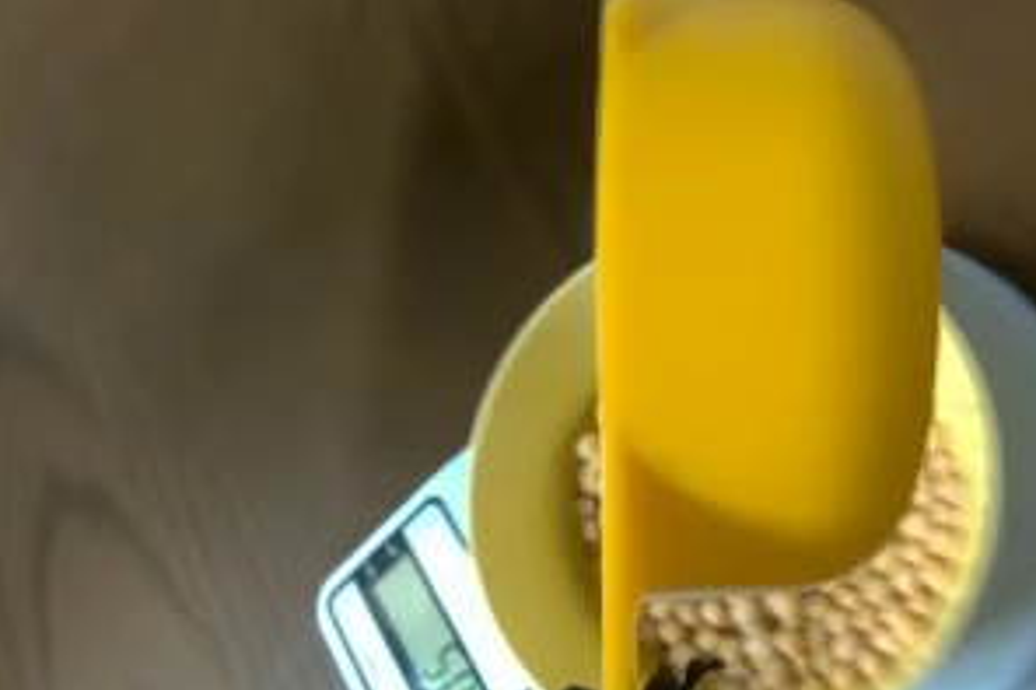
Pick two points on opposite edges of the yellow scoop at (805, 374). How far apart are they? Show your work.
Actual size ~ 2.9 cm
Edges: (599, 378), (928, 373)
Size in the image = sqrt((928 - 599)**2 + (378 - 373)**2) = 329 px
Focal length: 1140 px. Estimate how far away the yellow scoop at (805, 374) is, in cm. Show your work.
Distance from the camera = focal length * actual size / size in the image = 1140 * 2.9 / 329 = 10.0 cm
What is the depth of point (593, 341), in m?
0.277
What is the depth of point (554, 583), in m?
0.273
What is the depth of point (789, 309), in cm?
9.2
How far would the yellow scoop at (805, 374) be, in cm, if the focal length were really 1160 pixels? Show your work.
Distance from the camera = focal length * actual size / size in the image = 1160 * 2.9 / 329 = 10.2 cm
